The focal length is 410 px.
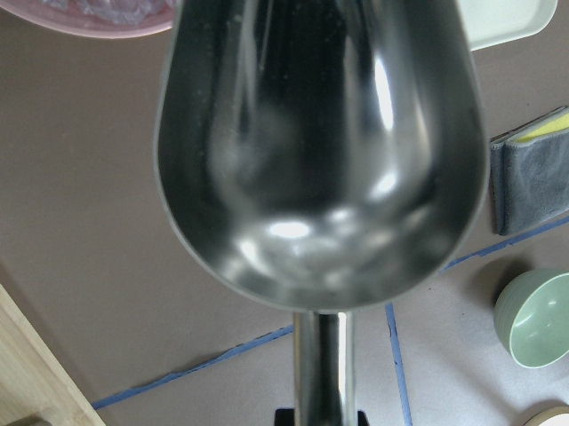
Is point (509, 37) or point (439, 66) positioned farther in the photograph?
point (509, 37)

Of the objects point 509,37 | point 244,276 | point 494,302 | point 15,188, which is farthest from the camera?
point 494,302

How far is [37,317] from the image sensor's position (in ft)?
1.210

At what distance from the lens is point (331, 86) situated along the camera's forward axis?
0.330 feet

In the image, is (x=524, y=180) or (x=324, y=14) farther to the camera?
(x=524, y=180)

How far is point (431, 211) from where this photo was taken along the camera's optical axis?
0.311ft

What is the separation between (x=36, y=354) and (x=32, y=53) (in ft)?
0.833

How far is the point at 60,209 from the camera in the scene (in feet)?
1.136

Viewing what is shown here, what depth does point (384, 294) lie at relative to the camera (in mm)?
90

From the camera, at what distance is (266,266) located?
0.091 m

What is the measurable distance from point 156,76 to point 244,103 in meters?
0.268

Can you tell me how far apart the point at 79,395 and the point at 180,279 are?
150 millimetres

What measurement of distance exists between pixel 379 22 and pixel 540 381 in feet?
2.359

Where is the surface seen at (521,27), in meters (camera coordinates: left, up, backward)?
(-0.243, 0.191, -0.422)

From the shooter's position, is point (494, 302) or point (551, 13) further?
point (494, 302)

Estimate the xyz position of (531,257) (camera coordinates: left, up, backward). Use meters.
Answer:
(-0.321, -0.061, -0.537)

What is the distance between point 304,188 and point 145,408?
0.424 metres

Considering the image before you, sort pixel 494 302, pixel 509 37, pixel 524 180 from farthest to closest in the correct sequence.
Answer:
pixel 494 302, pixel 524 180, pixel 509 37

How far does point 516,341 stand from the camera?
0.531 metres

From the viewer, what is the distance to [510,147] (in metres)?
0.448

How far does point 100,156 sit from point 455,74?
31.2 cm

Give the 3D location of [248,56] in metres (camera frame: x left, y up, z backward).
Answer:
(0.009, 0.038, -0.101)

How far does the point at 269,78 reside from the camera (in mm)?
101
